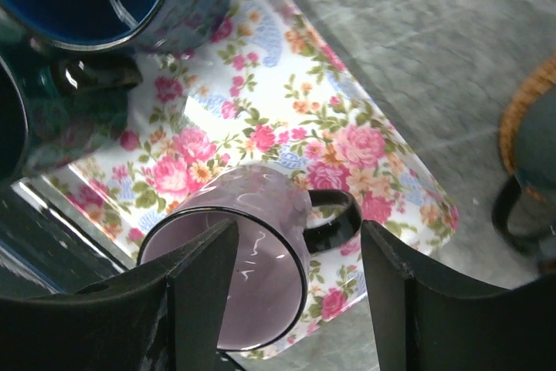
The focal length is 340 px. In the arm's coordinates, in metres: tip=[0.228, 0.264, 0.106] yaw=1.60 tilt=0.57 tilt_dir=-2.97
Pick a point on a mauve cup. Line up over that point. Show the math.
Mauve cup: at (252, 195)
Spot straight below the gripper: (317, 169)
Error right in the picture ≈ -0.028 m
Error up in the picture ≈ 0.005 m (measured parallel to the ground, though from here the point appears below the landing spot)
Picture right, in the arm's axes = (cos(yaw), sin(yaw)) = (cos(1.60), sin(1.60)) = (-0.029, 1.000)
Picture up, in the arm's axes = (-sin(yaw), cos(yaw)) = (-1.000, -0.029)
Move = error right × picture right + error up × picture up = -0.028 × (-0.029, 1.000) + 0.005 × (-1.000, -0.029) = (-0.004, -0.028) m
Goal = tip + move = (0.228, 0.264) + (-0.004, -0.028) = (0.224, 0.236) m
Length of the move = √((-0.004)² + (-0.028)²) = 0.028 m
Lined up before moving (within 0.02 m)? 0.028 ≥ 0.02, so no
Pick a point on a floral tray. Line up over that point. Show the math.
Floral tray: at (256, 100)
Spot straight below the gripper: (317, 169)
Error right in the picture ≈ -0.042 m
Error up in the picture ≈ 0.048 m
Picture right, in the arm's axes = (cos(yaw), sin(yaw)) = (cos(1.60), sin(1.60)) = (-0.029, 1.000)
Picture up, in the arm's axes = (-sin(yaw), cos(yaw)) = (-1.000, -0.029)
Move = error right × picture right + error up × picture up = -0.042 × (-0.029, 1.000) + 0.048 × (-1.000, -0.029) = (-0.047, -0.043) m
Goal = tip + move = (0.228, 0.264) + (-0.047, -0.043) = (0.181, 0.221) m
Length of the move = √((-0.047)² + (-0.043)²) = 0.064 m
Lined up before moving (within 0.02 m)? 0.064 ≥ 0.02, so no
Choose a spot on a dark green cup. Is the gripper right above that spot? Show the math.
Dark green cup: at (52, 97)
Spot straight below the gripper: (317, 169)
Error right in the picture ≈ -0.125 m
Error up in the picture ≈ 0.055 m
Picture right, in the arm's axes = (cos(yaw), sin(yaw)) = (cos(1.60), sin(1.60)) = (-0.029, 1.000)
Picture up, in the arm's axes = (-sin(yaw), cos(yaw)) = (-1.000, -0.029)
Move = error right × picture right + error up × picture up = -0.125 × (-0.029, 1.000) + 0.055 × (-1.000, -0.029) = (-0.051, -0.127) m
Goal = tip + move = (0.228, 0.264) + (-0.051, -0.127) = (0.177, 0.137) m
Length of the move = √((-0.051)² + (-0.127)²) = 0.137 m
Lined up (within 0.02 m)? 0.137 ≥ 0.02, so no
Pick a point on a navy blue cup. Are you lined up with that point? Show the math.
Navy blue cup: at (152, 26)
Spot straight below the gripper: (317, 169)
Error right in the picture ≈ -0.063 m
Error up in the picture ≈ 0.084 m
Picture right, in the arm's axes = (cos(yaw), sin(yaw)) = (cos(1.60), sin(1.60)) = (-0.029, 1.000)
Picture up, in the arm's axes = (-sin(yaw), cos(yaw)) = (-1.000, -0.029)
Move = error right × picture right + error up × picture up = -0.063 × (-0.029, 1.000) + 0.084 × (-1.000, -0.029) = (-0.082, -0.065) m
Goal = tip + move = (0.228, 0.264) + (-0.082, -0.065) = (0.146, 0.199) m
Length of the move = √((-0.082)² + (-0.065)²) = 0.105 m
Lined up (within 0.02 m)? 0.105 ≥ 0.02, so no
